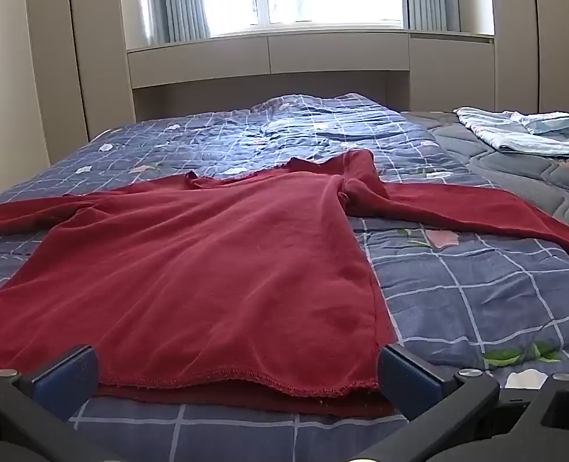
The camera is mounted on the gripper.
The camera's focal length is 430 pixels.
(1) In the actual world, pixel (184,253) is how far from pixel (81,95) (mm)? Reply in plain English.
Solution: Measured point to point, pixel (184,253) and pixel (81,95) are 1953 millimeters apart.
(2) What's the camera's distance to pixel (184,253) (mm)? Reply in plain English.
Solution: The z-distance from the camera to pixel (184,253) is 445 millimeters.
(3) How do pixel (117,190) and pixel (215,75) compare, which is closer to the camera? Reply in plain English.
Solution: Depth-wise, of pixel (117,190) and pixel (215,75), the nearer is pixel (117,190).
